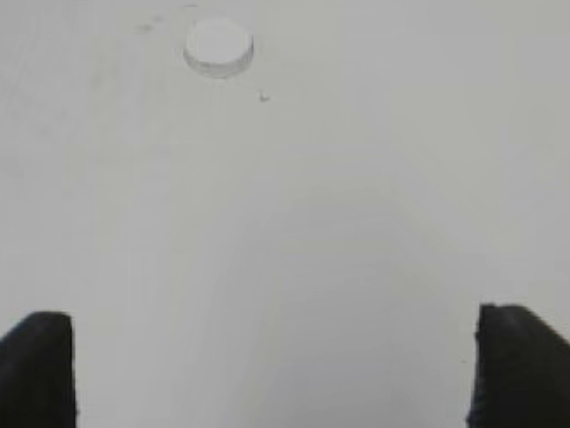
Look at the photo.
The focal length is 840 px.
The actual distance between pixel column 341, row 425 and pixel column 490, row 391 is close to ten inches.
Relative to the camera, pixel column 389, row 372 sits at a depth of fifteen inches.
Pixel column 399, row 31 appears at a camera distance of twenty inches.
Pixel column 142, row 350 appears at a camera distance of fifteen inches.
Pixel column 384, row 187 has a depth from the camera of seventeen inches.
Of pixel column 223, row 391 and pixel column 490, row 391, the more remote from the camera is pixel column 223, row 391.
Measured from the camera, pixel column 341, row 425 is fourteen inches away.
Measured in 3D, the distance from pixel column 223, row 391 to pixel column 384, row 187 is five inches.
